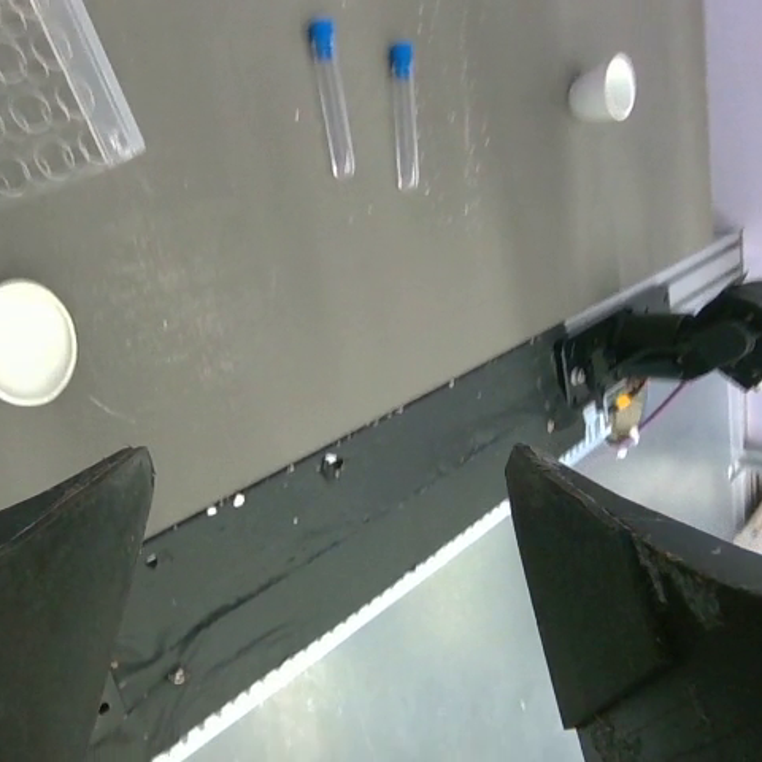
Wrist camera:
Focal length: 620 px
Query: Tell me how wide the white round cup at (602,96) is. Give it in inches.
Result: 2
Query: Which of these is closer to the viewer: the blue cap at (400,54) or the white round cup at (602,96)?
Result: blue cap
